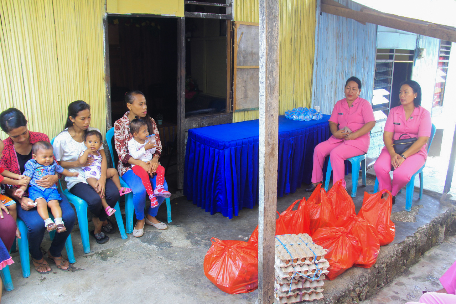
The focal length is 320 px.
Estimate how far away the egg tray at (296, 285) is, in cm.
221.7
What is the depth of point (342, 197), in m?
3.105
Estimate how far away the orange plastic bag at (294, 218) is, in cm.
281.2
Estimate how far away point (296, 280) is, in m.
2.182
